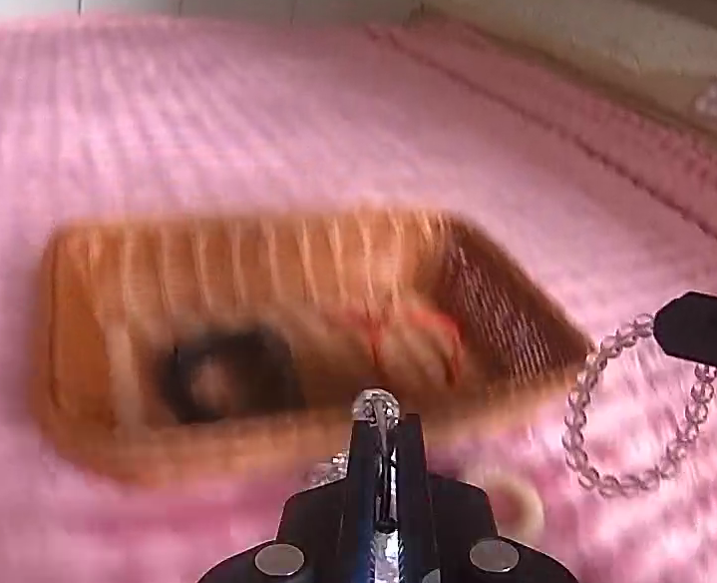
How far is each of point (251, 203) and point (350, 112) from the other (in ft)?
1.100

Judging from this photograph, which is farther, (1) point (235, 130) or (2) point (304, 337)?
(1) point (235, 130)

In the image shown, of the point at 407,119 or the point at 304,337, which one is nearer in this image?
the point at 304,337

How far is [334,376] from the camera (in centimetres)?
34.9

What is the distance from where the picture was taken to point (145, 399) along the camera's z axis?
310 mm

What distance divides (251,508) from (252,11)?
2038 millimetres

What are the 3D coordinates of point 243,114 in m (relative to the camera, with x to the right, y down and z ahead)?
(-0.144, -0.219, 0.733)

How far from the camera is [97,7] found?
1729mm

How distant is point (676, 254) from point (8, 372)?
651 mm

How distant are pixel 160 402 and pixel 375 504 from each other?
9.38 inches

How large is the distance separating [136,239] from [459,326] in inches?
8.71

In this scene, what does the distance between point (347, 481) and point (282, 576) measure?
0.025 m

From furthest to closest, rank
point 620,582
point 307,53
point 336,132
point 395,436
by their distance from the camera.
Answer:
point 307,53
point 336,132
point 620,582
point 395,436

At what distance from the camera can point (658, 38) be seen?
1.079 m

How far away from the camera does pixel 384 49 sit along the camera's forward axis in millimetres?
1252

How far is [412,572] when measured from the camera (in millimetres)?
79

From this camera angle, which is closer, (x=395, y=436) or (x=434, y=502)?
(x=434, y=502)

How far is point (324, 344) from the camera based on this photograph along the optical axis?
0.373 metres

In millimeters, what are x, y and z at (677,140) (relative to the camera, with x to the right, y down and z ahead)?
(531, -253, 906)

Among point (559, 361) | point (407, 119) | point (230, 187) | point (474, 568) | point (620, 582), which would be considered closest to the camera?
point (474, 568)

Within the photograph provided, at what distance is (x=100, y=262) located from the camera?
354 millimetres

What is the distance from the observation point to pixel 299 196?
1.842ft

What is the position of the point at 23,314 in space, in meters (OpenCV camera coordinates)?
(-0.214, 0.015, 0.351)
